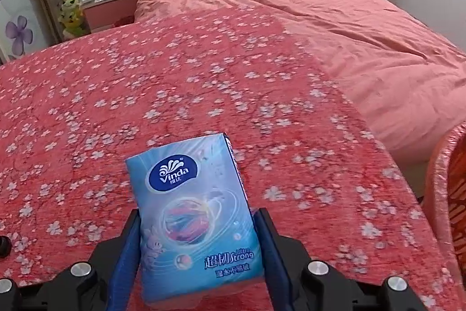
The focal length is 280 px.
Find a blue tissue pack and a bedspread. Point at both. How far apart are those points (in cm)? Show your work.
Blue tissue pack: pixel (196, 214), depth ~ 10.6 cm
Bedspread: pixel (66, 107), depth ~ 25.4 cm
Gap across the image ~ 15.0 cm
Depth gap = 25.4 - 10.6 = 14.8 cm
Straight-line distance = sqrt(gap across the image**2 + depth gap**2) = sqrt(15.0**2 + 14.8**2) = 21.1 cm
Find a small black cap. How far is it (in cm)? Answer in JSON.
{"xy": [1, 246], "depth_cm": 14.4}
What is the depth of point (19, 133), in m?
0.24
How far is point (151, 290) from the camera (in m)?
0.09
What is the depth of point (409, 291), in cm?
5.6
